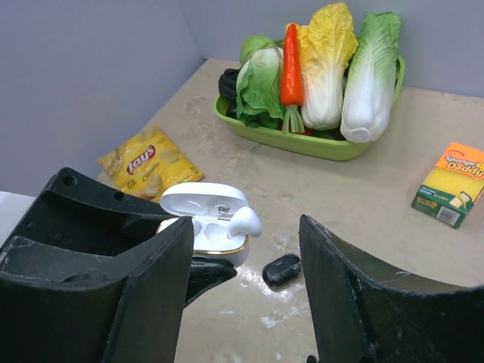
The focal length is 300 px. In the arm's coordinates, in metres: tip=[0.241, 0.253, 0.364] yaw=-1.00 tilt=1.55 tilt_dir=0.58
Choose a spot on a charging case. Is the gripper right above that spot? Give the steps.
Charging case: pixel (203, 203)
Spot straight below the gripper: (253, 236)
Gap right in the image ≈ -0.028 m
Gap up in the image ≈ 0.021 m
Image right, in the arm's axes = (cos(yaw), sin(yaw)) = (cos(-1.00), sin(-1.00)) = (0.540, -0.841)
Image up, in the arm's axes = (-sin(yaw), cos(yaw)) = (0.841, 0.540)
Move = gap right * image right + gap up * image up = -0.028 * (0.540, -0.841) + 0.021 * (0.841, 0.540) = (0.003, 0.035) m
Target = tip + move = (0.241, 0.253) + (0.003, 0.035) = (0.244, 0.288) m
Distance to move = sqrt(0.003^2 + 0.035^2) = 0.035 m
Lined up (within 0.02 m)? 0.035 >= 0.02, so no
